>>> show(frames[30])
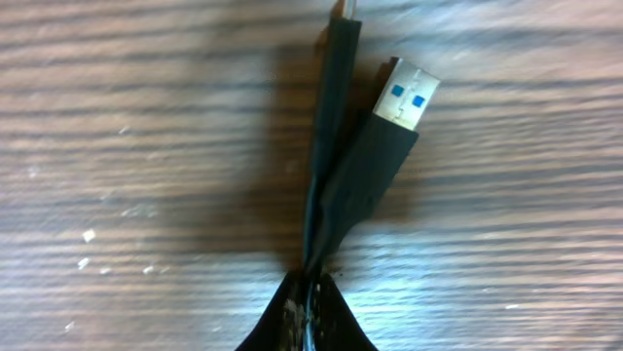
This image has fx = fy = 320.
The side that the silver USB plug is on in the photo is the right.
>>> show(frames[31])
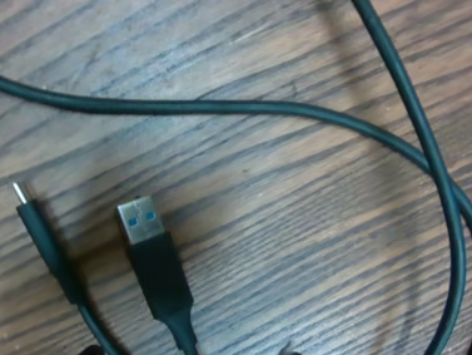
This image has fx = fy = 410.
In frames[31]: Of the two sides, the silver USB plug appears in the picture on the left.
